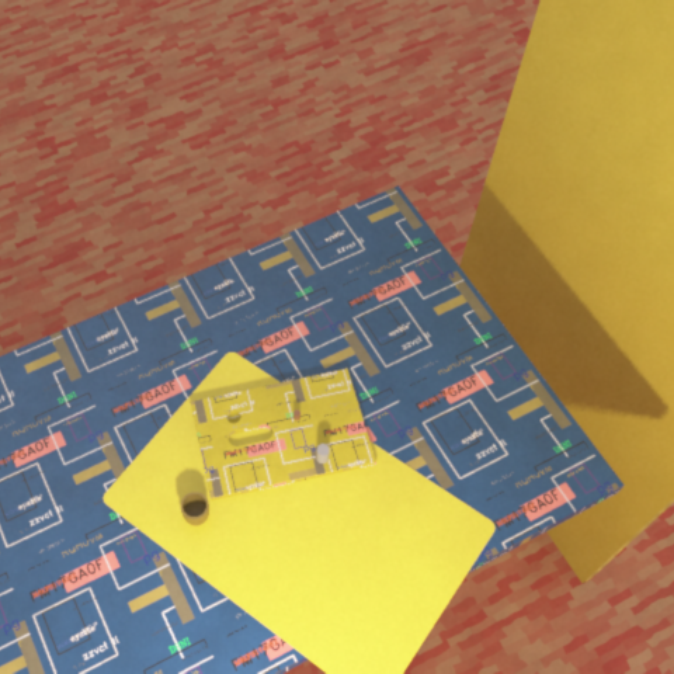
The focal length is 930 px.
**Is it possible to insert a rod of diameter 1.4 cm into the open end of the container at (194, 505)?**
yep

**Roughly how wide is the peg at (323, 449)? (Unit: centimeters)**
1.5 cm

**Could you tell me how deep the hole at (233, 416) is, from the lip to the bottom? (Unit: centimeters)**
0.8 cm

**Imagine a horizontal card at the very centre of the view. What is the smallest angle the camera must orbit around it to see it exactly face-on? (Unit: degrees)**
30°

